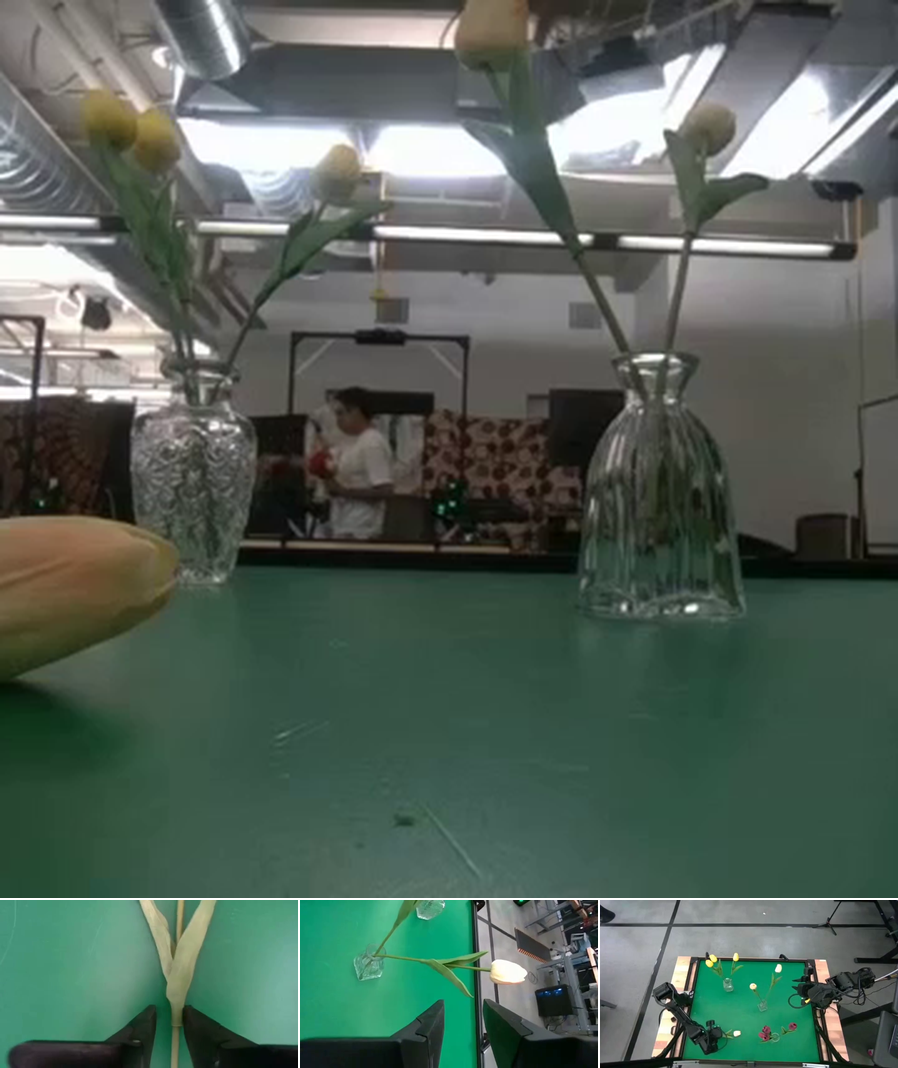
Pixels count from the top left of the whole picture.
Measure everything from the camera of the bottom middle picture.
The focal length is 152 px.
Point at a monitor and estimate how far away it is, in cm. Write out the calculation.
Position in the image: (554, 1001)
Opposite edges: (552, 986), (558, 1016)
Size in pixels = sqrt((558 - 552)^2 + (1016 - 986)^2) = 31 px
Physical size ≈ 45.9 cm
Distance from the camera = focal length * physical size / size in pixels = 152 * 45.9 / 31 = 225.1 cm
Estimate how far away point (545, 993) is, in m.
2.430
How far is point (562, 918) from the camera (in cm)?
287.1
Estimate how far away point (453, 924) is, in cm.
61.4
